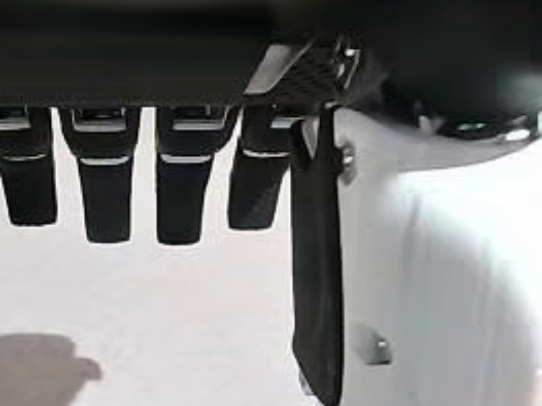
From where the camera is, is the point at [256, 260] the more distant one compared to the point at [66, 295]? Yes or no?
Answer:
yes
What's the depth to the point at [102, 308] in inches?
Answer:
23.3in
Compute the depth of the point at [38, 293] in camera coordinates. In inches, please.
Answer:
22.5in
Kindly provide the distance between the point at [38, 293] and the point at [66, 295]. In inches, please.
Answer:
1.0in
How far is it from the point at [120, 386] over to the point at [102, 308] in inches?
Answer:
2.9in
camera to the point at [120, 386] distance pls
In inches, please.
Answer:
22.3in
What depth does the camera see the point at [62, 380] at in inches?
Answer:
21.5in
Is the point at [132, 382] more distant from the camera than 11in? Yes or no?
Answer:
yes
